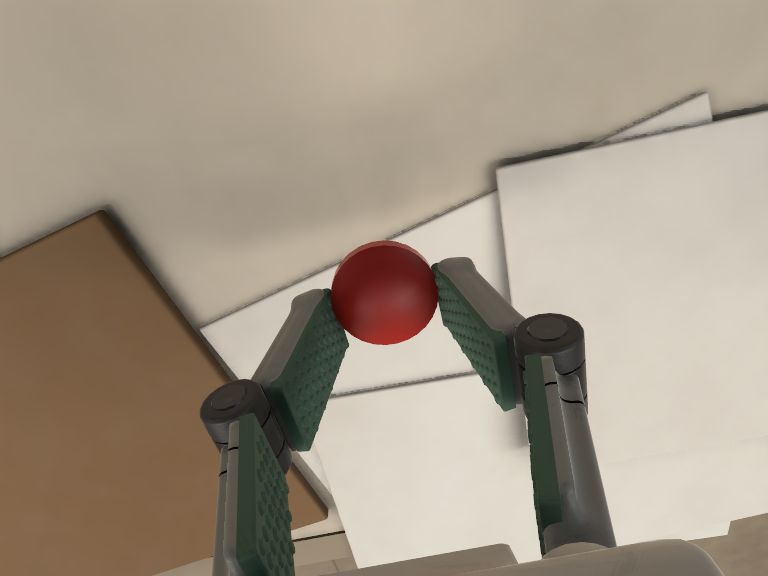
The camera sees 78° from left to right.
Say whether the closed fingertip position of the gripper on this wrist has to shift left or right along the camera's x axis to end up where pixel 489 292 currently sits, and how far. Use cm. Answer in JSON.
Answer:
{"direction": "right", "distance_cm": 2.8}

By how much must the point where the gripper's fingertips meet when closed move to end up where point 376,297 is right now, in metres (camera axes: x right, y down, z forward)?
(-0.004, -0.007, -0.002)

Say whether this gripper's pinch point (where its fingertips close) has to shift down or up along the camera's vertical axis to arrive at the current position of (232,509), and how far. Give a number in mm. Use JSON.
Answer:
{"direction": "down", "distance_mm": 31}

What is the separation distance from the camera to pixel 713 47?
0.616ft

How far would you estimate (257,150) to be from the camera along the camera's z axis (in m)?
0.201

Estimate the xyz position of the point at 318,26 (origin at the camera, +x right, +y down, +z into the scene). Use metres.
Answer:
(-0.025, -0.099, 0.181)

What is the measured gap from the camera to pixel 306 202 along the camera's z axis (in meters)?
0.212

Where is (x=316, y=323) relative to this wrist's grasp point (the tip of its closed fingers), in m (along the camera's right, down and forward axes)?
(-0.023, 0.000, -0.011)

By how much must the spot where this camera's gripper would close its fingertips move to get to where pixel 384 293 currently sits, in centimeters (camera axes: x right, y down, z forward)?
(-0.2, -0.9, -0.2)

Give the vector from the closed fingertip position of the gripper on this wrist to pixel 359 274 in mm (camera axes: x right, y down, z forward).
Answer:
(-10, -15, -5)

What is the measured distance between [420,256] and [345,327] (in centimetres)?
3.5

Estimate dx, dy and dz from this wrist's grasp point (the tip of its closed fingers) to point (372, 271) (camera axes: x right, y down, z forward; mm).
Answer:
(-5, -16, -5)

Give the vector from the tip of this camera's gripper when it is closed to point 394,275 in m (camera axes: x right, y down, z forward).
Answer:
(0.002, -0.015, -0.004)

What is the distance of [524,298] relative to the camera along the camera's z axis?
22.3 cm

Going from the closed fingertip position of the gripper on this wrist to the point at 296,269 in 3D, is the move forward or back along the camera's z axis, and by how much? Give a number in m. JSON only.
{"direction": "forward", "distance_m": 0.069}

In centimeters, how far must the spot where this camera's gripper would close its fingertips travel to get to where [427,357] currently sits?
9.7

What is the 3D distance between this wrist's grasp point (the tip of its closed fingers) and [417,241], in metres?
0.070

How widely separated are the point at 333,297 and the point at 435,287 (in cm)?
3.4

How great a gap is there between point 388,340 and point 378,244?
33mm

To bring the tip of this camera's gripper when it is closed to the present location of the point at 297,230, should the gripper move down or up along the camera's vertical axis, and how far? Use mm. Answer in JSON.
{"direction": "up", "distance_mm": 37}
